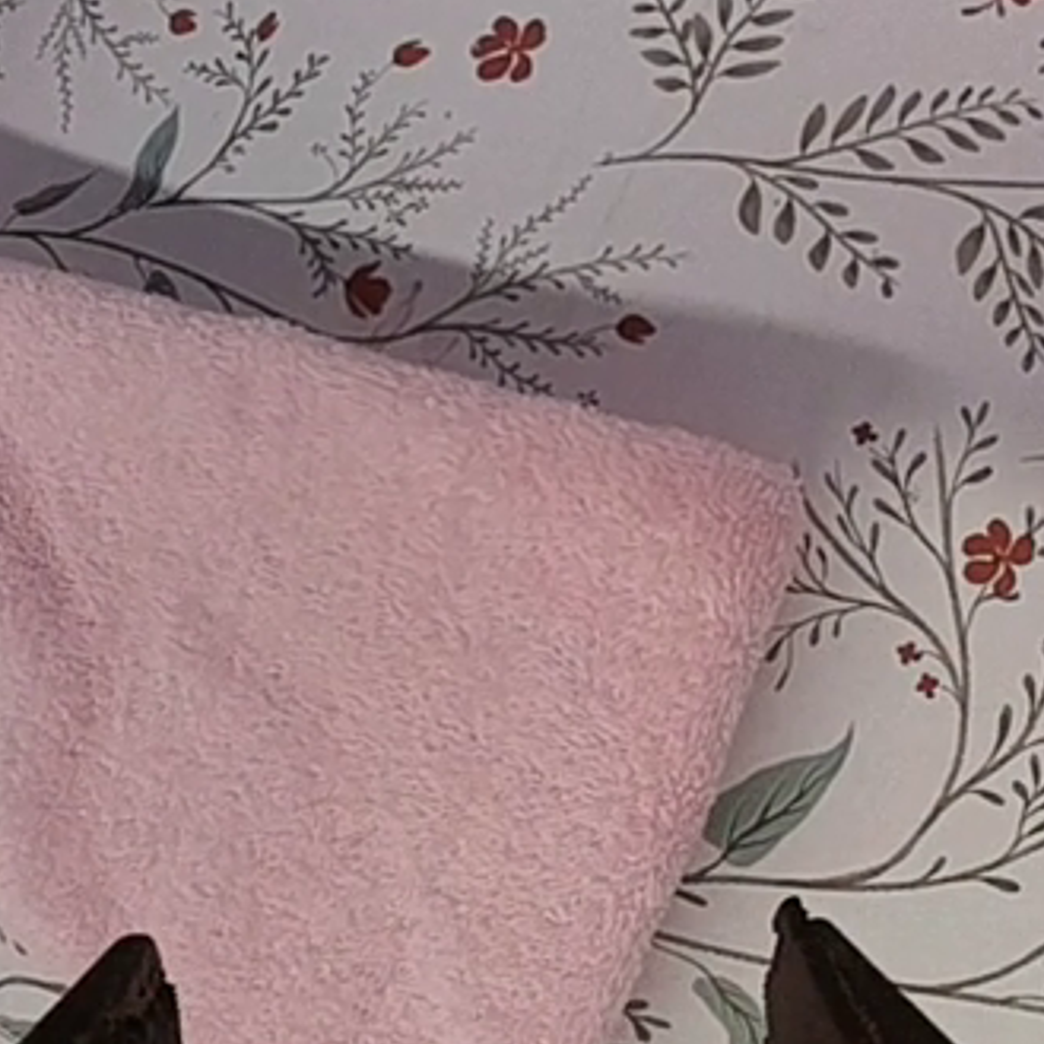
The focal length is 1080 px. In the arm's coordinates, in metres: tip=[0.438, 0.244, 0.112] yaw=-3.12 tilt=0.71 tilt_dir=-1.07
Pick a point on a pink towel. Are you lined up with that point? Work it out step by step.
Pink towel: at (296, 658)
Going straight down, the gripper lands at: (646, 835)
Gap right in the image ≈ -0.068 m
Gap up in the image ≈ 0.028 m
Image right, in the arm's axes = (cos(yaw), sin(yaw)) = (cos(-3.12), sin(-3.12)) = (-1.000, -0.022)
Image up, in the arm's axes = (-sin(yaw), cos(yaw)) = (0.022, -1.000)
Move = gap right × image right + gap up × image up = -0.068 × (-1.000, -0.022) + 0.028 × (0.022, -1.000) = (0.069, -0.027) m
Target = tip + move = (0.438, 0.244) + (0.069, -0.027) = (0.507, 0.217) m
Length of the move = √(0.069² + (-0.027)²) = 0.074 m
Lined up (within 0.02 m)? 0.074 ≥ 0.02, so no
